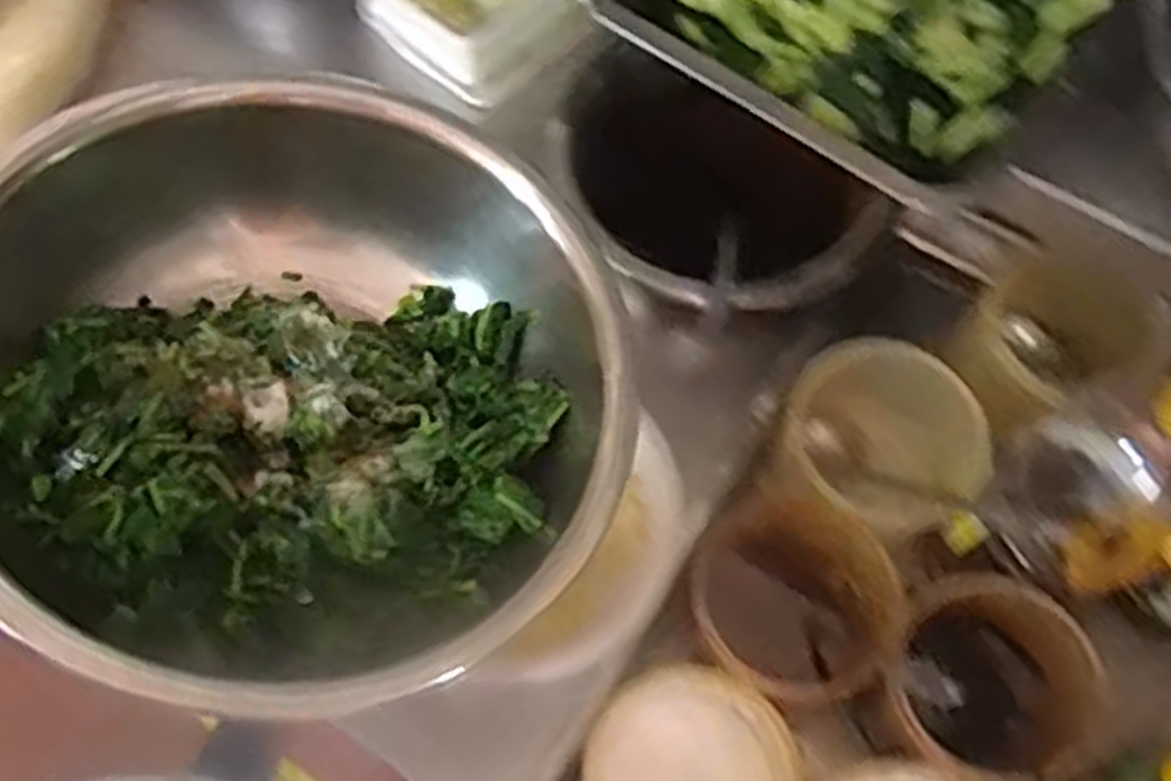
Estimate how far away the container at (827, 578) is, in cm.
72.7
